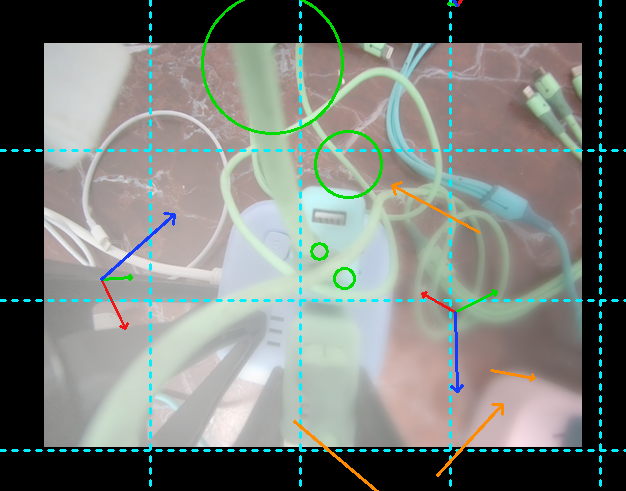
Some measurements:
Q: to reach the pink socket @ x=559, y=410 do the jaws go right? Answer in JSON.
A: {"result": true}
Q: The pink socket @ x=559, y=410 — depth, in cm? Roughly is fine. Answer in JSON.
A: {"result_cm": 12}
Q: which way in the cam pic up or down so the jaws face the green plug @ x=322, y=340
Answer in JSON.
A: {"result": "up"}
